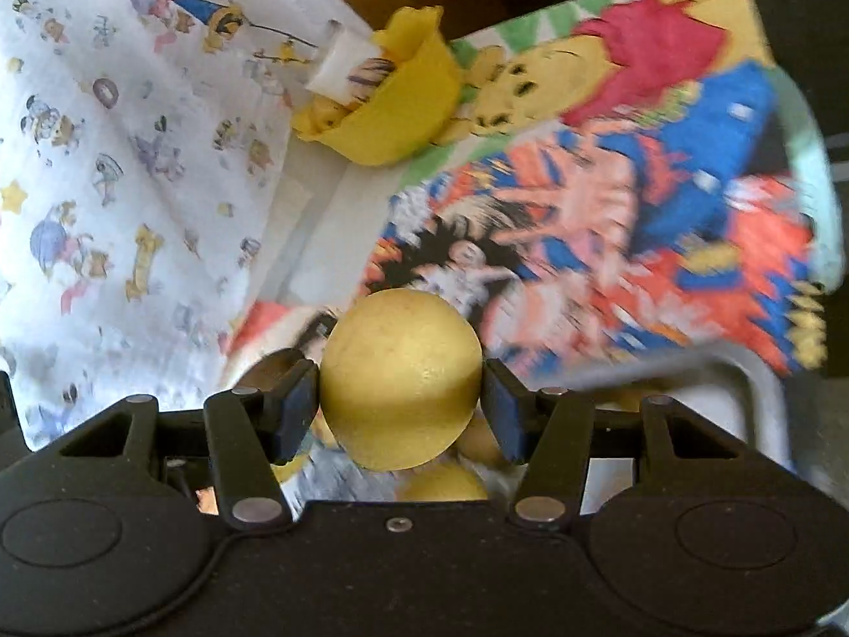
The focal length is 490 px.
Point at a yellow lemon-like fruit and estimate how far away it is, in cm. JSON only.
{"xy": [399, 373], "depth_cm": 12.4}
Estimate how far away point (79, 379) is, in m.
0.360
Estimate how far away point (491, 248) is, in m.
0.368
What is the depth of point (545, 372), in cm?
26.7
